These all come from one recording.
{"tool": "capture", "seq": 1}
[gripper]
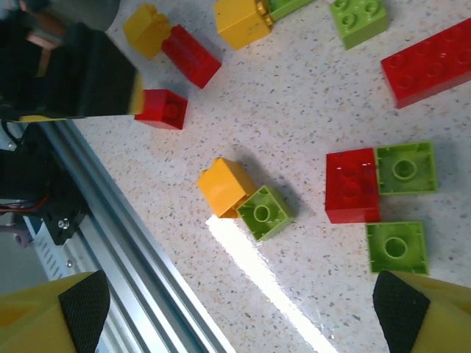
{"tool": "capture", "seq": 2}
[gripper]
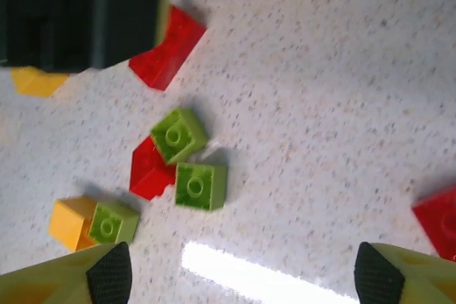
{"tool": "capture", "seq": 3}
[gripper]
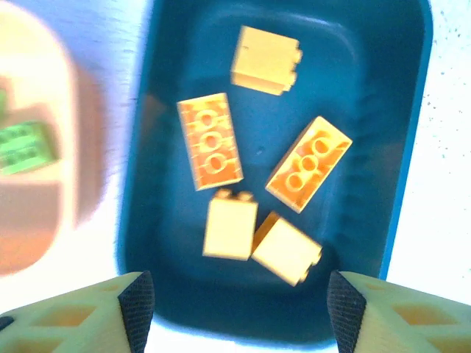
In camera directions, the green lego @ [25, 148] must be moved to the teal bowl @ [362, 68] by 251mm to the right, 66mm up and 22mm forward.
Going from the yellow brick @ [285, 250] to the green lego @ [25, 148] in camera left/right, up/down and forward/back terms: 185mm to the left, 72mm up and 1mm forward.
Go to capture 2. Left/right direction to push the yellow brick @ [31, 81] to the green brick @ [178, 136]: right.
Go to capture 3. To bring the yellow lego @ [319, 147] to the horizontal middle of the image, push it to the left.
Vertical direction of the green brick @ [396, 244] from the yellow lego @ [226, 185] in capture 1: down
